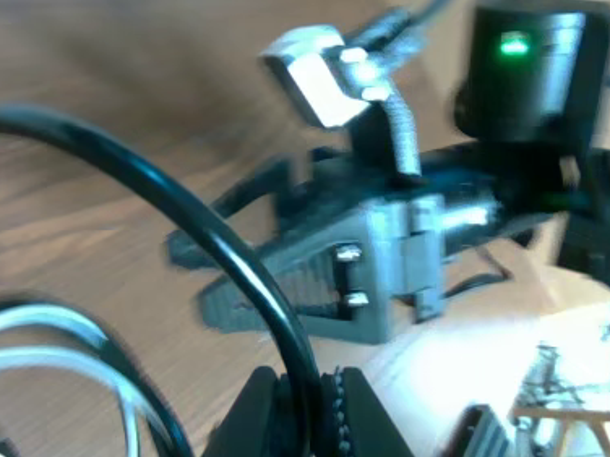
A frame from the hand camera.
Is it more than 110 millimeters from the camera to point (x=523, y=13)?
Yes.
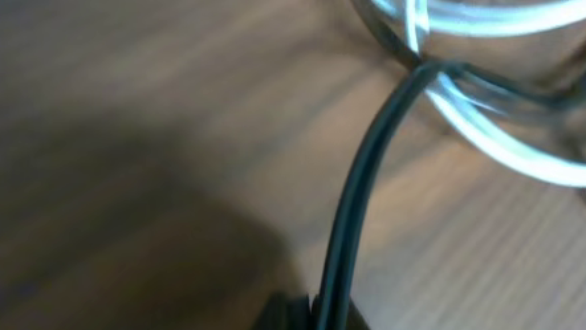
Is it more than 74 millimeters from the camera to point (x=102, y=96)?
Yes.
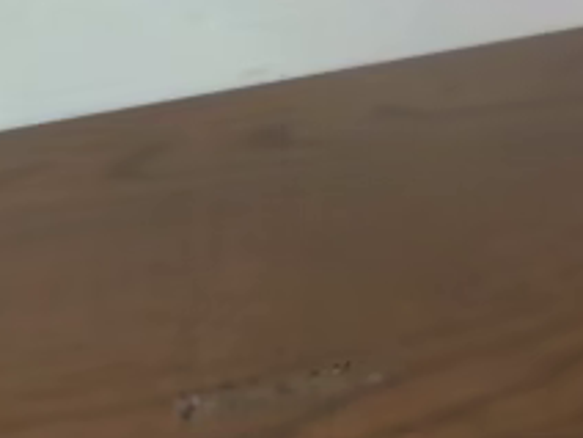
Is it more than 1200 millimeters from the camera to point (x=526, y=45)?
No.
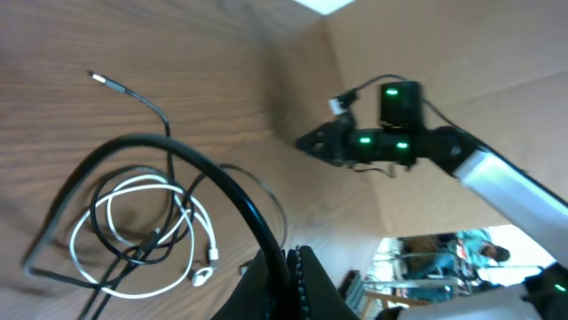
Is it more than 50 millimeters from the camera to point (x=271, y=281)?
Yes.
